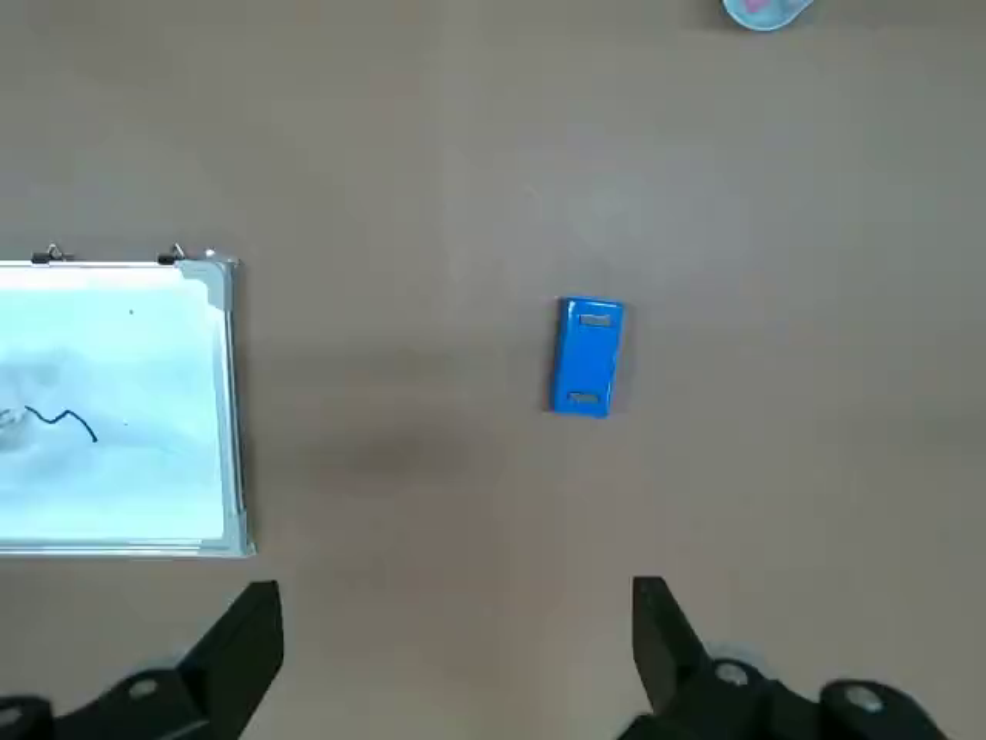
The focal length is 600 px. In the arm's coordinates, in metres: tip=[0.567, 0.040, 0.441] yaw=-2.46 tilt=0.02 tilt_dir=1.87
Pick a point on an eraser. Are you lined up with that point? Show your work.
Eraser: at (589, 358)
Going straight down, the gripper lands at: (491, 368)
Error right in the picture ≈ 0.090 m
Error up in the picture ≈ 0.013 m
Picture right, in the arm's axes = (cos(yaw), sin(yaw)) = (cos(-2.46), sin(-2.46)) = (-0.777, -0.630)
Picture up, in the arm's axes = (-sin(yaw), cos(yaw)) = (0.630, -0.777)
Move = error right * picture right + error up * picture up = 0.090 * (-0.777, -0.630) + 0.013 * (0.630, -0.777) = (-0.062, -0.067) m
Goal = tip + move = (0.567, 0.040) + (-0.062, -0.067) = (0.505, -0.027) m
Distance to move = sqrt((-0.062)^2 + (-0.067)^2) = 0.091 m
Lined up (within 0.02 m)? 0.091 >= 0.02, so no
